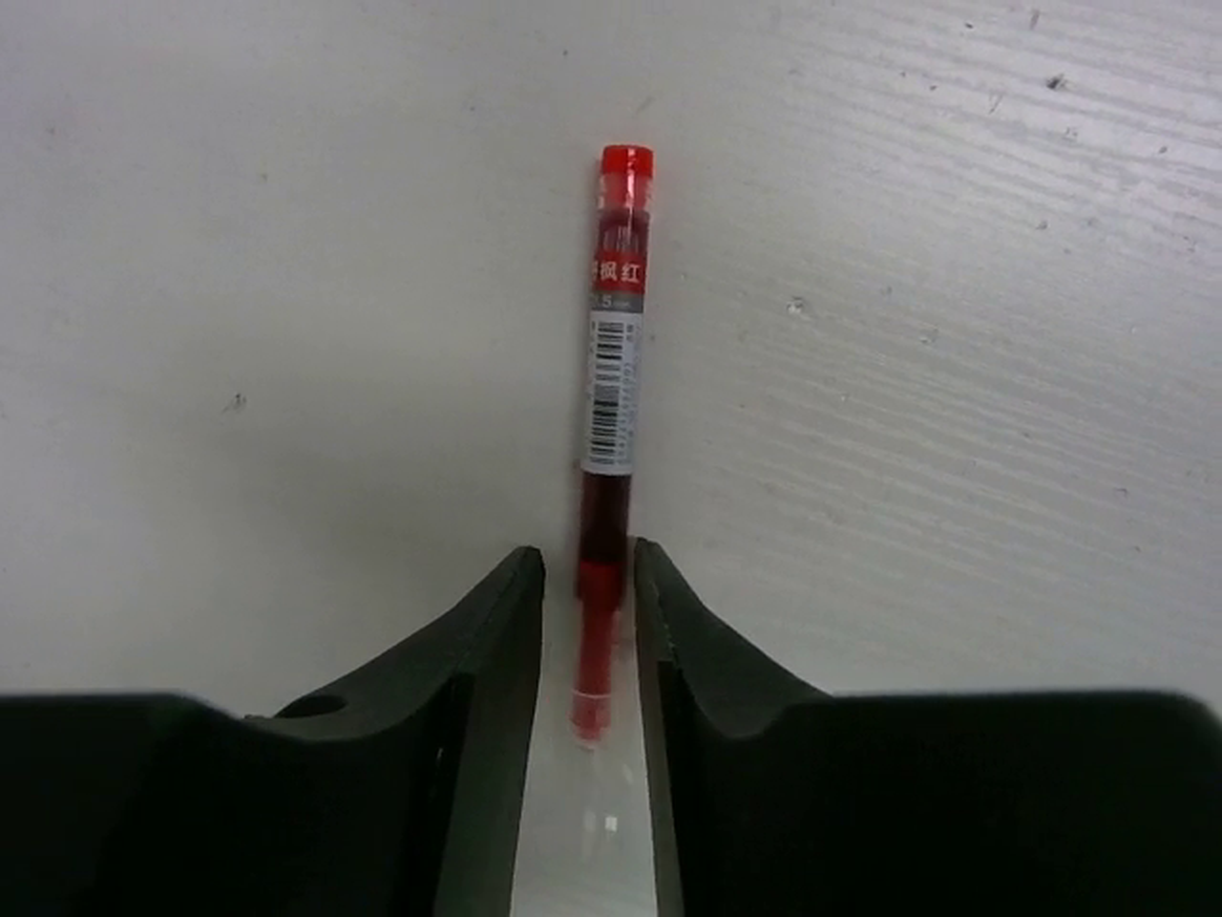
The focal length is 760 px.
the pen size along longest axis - 0.117 metres
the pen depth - 0.136 metres
